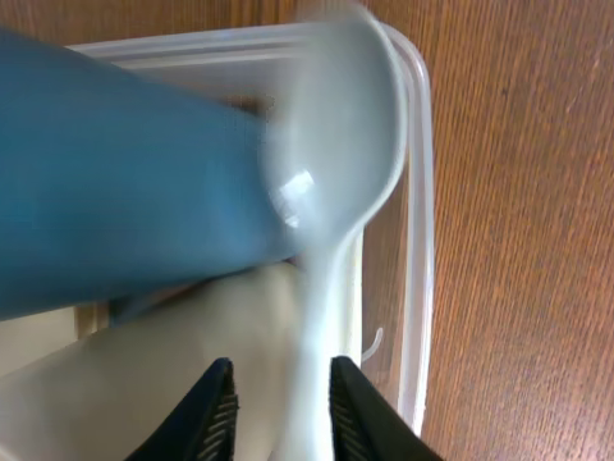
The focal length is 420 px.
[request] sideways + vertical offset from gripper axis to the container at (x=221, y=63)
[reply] Go 35 millimetres to the left and 55 millimetres up.
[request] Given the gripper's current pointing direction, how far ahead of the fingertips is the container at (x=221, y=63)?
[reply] About 171 millimetres along the axis.
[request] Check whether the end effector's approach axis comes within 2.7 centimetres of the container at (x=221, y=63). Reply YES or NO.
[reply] NO
